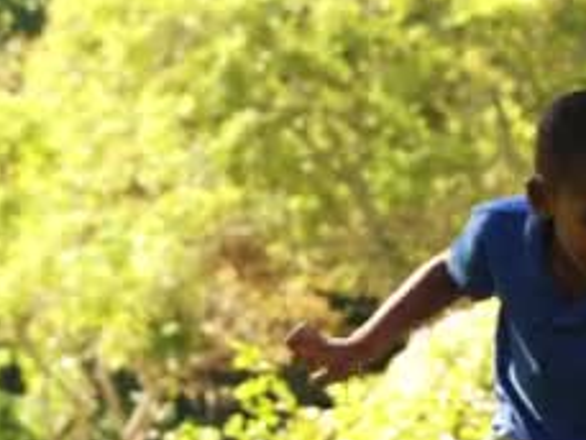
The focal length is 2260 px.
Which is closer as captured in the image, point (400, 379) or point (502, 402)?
point (502, 402)

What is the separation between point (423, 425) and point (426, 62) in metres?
11.5

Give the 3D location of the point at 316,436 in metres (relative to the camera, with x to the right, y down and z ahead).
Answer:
(0.09, 0.81, 8.53)

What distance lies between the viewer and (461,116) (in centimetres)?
2053

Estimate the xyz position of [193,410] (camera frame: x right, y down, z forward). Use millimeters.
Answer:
(-1110, 2125, 25187)

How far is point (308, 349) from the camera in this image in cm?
428

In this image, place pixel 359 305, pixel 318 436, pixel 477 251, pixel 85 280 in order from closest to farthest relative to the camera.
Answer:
pixel 477 251
pixel 318 436
pixel 85 280
pixel 359 305

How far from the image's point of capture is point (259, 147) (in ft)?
64.6

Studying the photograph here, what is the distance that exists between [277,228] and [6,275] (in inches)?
97.0

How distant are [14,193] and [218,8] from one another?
2.84 meters

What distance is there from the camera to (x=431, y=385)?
915 cm

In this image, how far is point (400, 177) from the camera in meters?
20.1

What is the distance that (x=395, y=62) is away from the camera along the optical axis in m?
19.8

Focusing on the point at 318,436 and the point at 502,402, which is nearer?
the point at 502,402

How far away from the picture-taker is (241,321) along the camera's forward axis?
1930 cm

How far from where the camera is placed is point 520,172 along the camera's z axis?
20.6 metres

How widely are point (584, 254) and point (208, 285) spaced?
15.8m

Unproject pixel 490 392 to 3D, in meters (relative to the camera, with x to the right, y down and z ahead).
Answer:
(0.78, 0.68, 9.01)

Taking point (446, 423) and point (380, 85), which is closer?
point (446, 423)

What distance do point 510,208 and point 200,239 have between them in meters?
15.6

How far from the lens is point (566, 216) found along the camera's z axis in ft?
12.4

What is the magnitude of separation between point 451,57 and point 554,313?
16.2m

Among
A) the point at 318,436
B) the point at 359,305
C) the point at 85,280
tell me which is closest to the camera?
the point at 318,436
